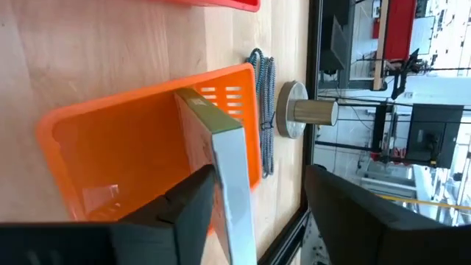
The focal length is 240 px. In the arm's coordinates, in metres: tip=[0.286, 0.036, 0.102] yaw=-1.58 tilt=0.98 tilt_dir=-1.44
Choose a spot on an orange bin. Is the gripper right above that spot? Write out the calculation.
Orange bin: pixel (126, 140)
Spot straight below the gripper: (120, 138)
Offset right in the image ≈ 0.004 m
Offset up in the image ≈ -0.003 m
Image right, in the arm's axes = (cos(yaw), sin(yaw)) = (cos(-1.58), sin(-1.58)) = (-0.009, -1.000)
Image up, in the arm's axes = (-sin(yaw), cos(yaw)) = (1.000, -0.009)
Move = offset right * image right + offset up * image up = 0.004 * (-0.009, -1.000) + (-0.003) * (1.000, -0.009) = (-0.003, -0.004) m
Goal = tip + move = (0.286, 0.036) + (-0.003, -0.004) = (0.283, 0.032) m
Distance to move = sqrt((-0.003)^2 + (-0.004)^2) = 0.005 m
Lined up (within 0.02 m)? 0.005 < 0.02, so yes
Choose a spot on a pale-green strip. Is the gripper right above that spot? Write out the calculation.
Pale-green strip: pixel (224, 162)
Spot straight below the gripper: (120, 138)
Offset right in the image ≈ -0.014 m, ignoring height (the point only appears right of the landing spot because of the viewpoint)
Offset up in the image ≈ 0.008 m, ignoring height (the point only appears below the landing spot because of the viewpoint)
Image right, in the arm's axes = (cos(yaw), sin(yaw)) = (cos(-1.58), sin(-1.58)) = (-0.009, -1.000)
Image up, in the arm's axes = (-sin(yaw), cos(yaw)) = (1.000, -0.009)
Move = offset right * image right + offset up * image up = -0.014 * (-0.009, -1.000) + 0.008 * (1.000, -0.009) = (0.008, 0.014) m
Goal = tip + move = (0.286, 0.036) + (0.008, 0.014) = (0.294, 0.050) m
Distance to move = sqrt(0.008^2 + 0.014^2) = 0.016 m
Lined up (within 0.02 m)? 0.016 < 0.02, so yes
